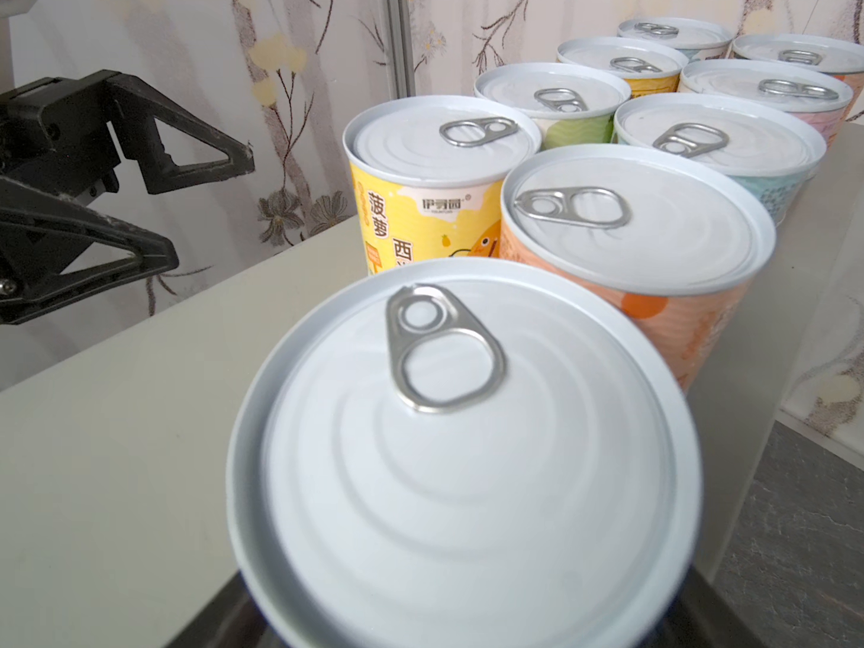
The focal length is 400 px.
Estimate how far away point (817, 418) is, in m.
0.545
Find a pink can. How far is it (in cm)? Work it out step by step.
Location: (467, 455)
Edge pixels: (227, 466), (700, 466)
Span in pixels = 700 - 227 = 473 px
Real span ≈ 7.2 cm
Depth = focal length · real span / span in pixels = 400 · 7.2 / 473 = 6.1 cm
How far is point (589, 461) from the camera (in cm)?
6.3
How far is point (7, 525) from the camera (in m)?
0.114
